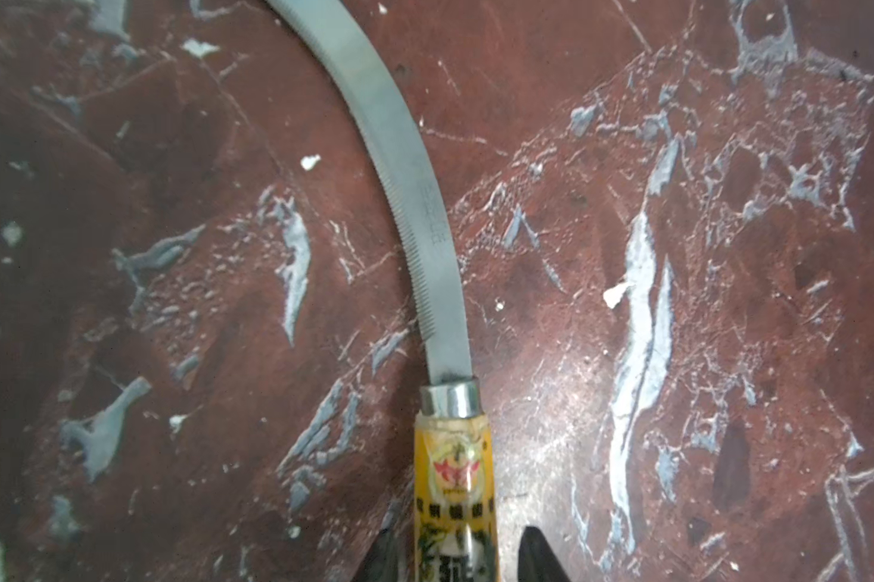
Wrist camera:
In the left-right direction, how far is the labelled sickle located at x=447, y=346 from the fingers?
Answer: Left: 0.3cm
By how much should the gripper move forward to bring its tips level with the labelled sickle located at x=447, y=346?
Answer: ~3.6cm
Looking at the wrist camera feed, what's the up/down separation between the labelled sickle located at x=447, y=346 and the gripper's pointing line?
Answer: Up: 3.0cm
